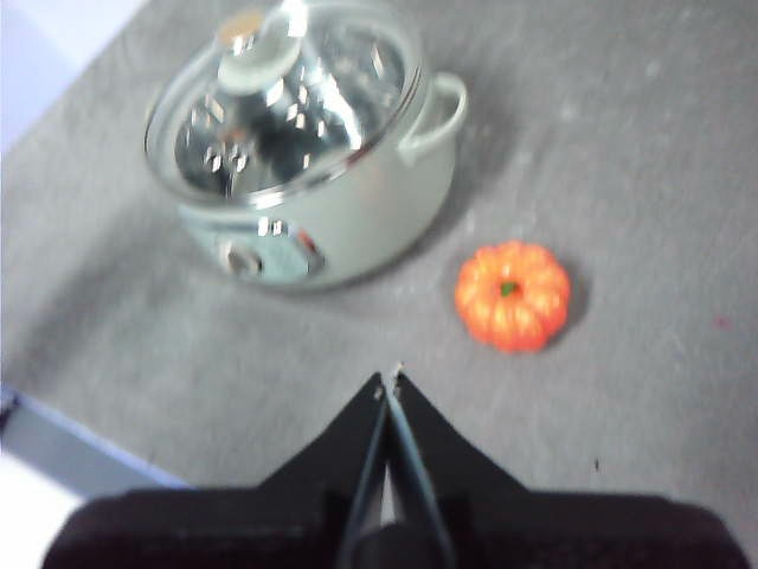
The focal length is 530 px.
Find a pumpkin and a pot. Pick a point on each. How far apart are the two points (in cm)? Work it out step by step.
Pumpkin: pixel (512, 295), depth ≈ 37.3 cm
Pot: pixel (357, 213), depth ≈ 39.4 cm
Difference in the image plane ≈ 12.5 cm
Depth difference = 39.4 - 37.3 = 2.1 cm
Straight-line distance = sqrt(difference in the image plane^2 + depth difference^2) = sqrt(12.5^2 + 2.1^2) = 12.7 cm
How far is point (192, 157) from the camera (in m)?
0.47
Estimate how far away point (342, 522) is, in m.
0.07
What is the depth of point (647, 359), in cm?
37.3
